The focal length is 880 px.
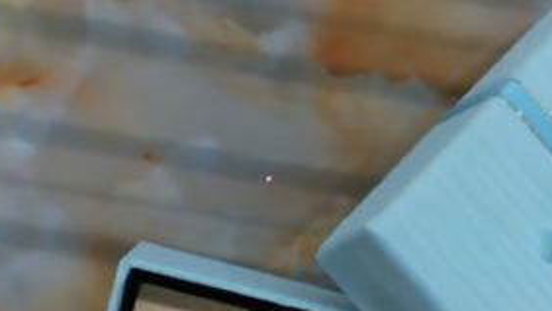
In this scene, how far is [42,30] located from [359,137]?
126 millimetres

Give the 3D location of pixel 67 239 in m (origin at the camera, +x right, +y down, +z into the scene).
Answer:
(-0.079, 0.032, 0.331)

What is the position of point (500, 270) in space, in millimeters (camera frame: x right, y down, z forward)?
(64, 33, 254)

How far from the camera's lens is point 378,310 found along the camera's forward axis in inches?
10.17

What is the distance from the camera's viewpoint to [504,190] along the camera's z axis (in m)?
0.263

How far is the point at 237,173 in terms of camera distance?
1.103 feet

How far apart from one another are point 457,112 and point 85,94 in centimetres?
13.6

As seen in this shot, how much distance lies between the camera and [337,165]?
1.113 ft

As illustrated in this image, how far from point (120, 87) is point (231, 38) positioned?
0.150 feet

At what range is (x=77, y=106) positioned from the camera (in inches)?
13.07

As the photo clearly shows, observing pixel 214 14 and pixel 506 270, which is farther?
pixel 214 14

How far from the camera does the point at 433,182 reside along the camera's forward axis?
0.254 meters

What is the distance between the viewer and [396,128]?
1.119ft

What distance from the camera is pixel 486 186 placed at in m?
0.261

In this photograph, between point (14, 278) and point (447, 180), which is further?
point (14, 278)

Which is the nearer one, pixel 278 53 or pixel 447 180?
pixel 447 180

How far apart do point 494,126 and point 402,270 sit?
0.186 feet

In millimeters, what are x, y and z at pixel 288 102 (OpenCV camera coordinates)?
(5, -20, 338)

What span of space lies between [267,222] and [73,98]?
0.087m

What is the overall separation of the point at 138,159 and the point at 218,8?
6.4cm

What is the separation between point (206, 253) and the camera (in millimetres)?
335
